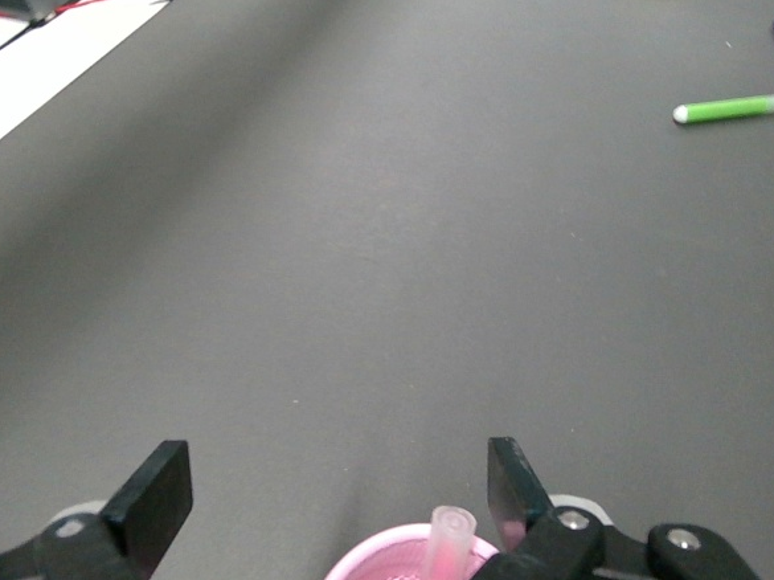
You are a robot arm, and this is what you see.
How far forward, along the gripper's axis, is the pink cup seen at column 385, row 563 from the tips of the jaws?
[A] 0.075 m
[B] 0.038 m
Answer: [A] 0.075 m
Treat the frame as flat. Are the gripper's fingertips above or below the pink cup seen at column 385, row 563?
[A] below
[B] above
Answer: [B] above
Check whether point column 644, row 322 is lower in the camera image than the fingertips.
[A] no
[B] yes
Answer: [A] no
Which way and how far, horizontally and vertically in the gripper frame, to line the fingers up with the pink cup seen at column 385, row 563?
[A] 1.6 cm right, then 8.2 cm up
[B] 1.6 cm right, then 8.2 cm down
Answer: [B] 1.6 cm right, then 8.2 cm down
